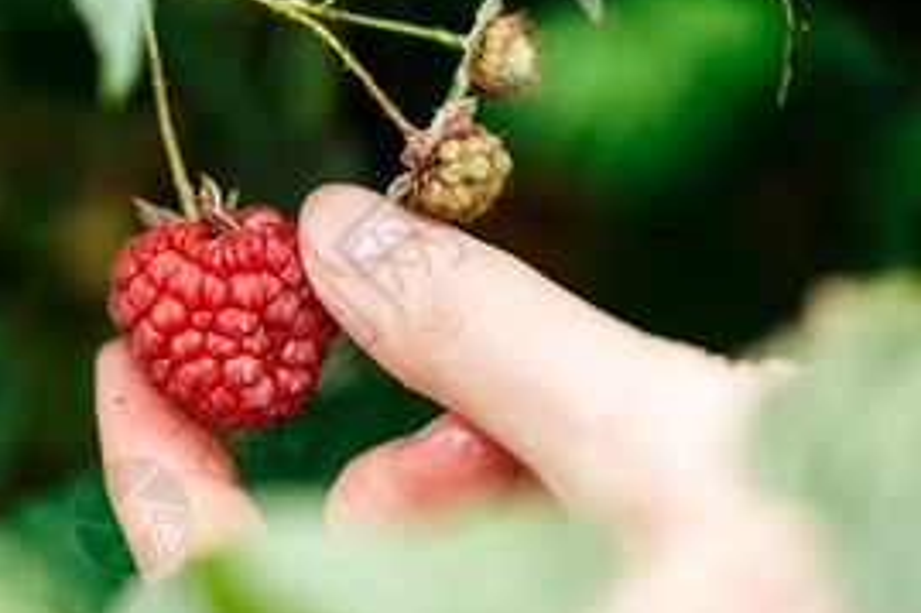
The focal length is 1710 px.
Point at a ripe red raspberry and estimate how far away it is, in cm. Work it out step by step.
Position in the image: (220, 313)
Edge pixels: (145, 203), (289, 412)
Span in the image = sqrt((289 - 145)^2 + (412 - 203)^2) = 254 px
True span ≈ 2.5 cm
Distance from the camera = focal length * true span / span in the image = 1710 * 2.5 / 254 = 16.8 cm
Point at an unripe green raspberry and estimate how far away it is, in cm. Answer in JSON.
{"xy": [463, 176], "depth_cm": 16.4}
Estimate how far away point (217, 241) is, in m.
0.17
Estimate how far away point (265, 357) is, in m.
0.17
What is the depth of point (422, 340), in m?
0.16
